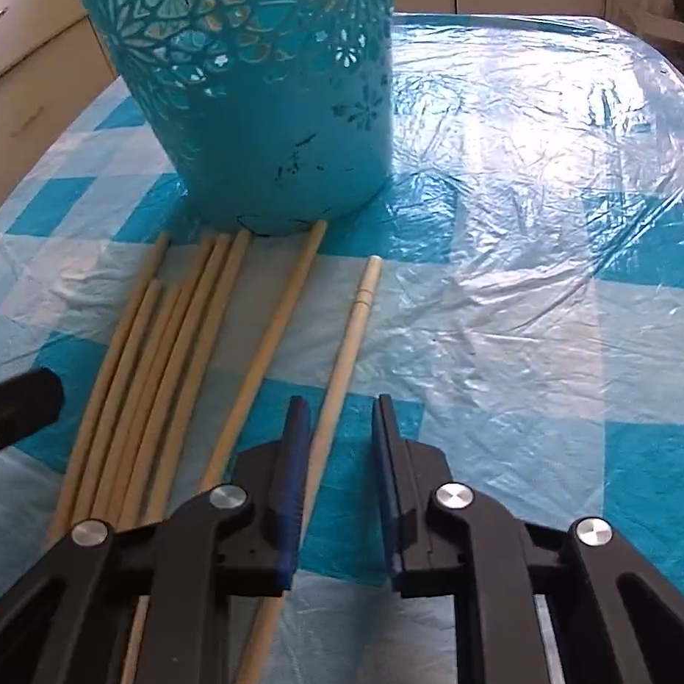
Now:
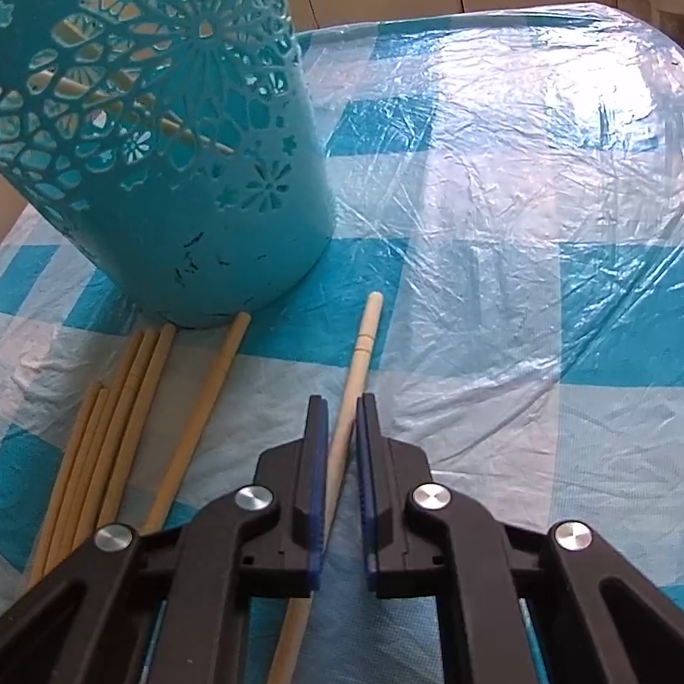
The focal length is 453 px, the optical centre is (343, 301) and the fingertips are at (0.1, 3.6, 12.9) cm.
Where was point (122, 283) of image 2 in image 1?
[202, 189]
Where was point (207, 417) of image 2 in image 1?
[294, 303]
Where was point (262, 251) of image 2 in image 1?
[351, 165]
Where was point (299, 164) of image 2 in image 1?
[386, 100]
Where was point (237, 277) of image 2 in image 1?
[327, 184]
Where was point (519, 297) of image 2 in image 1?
[554, 220]
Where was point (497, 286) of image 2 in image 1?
[536, 212]
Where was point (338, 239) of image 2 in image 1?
[397, 173]
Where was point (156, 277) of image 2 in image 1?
[257, 175]
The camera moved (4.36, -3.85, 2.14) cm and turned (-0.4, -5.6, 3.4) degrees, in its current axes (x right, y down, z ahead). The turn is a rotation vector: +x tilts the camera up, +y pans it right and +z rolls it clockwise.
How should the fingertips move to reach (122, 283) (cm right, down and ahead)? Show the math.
In image 1: (202, 189)
Lens distortion: too large to triangulate
Depth ≈ 14.9 cm
Right of the camera ≈ -8.0 cm
Down from the camera ≈ -0.6 cm
Offset = (right, down, depth) - fingertips = (-8.0, -0.6, 14.9) - (0.1, 3.6, 12.9) = (-8.1, -4.2, 2.0) cm
Between the fingers? no
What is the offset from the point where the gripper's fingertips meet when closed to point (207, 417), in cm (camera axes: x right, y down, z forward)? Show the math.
In image 1: (294, 303)
Lens distortion: small
Corrected for the turn = (294, 303) rotated by (0.4, 5.6, -3.4) degrees = (339, 301)
Shift in x = 339 - 207 = 132 px
Pixels from centre = 339 - 343 = -4 px
Depth = (focal length × move right - pixels from centre × move ahead) / shift = (453 × 4.36 - (-4) × 2.14) / 132 = (1975.08 - (-8.56)) / 132 = 1983.64 / 132 = 15.0 cm
Right of the camera ≈ -4.8 cm
Down from the camera ≈ 4.1 cm
Offset = (right, down, depth) - fingertips = (-4.8, 4.1, 15.0) - (0.1, 3.6, 12.9) = (-4.9, 0.5, 2.1) cm
Between the fingers? no
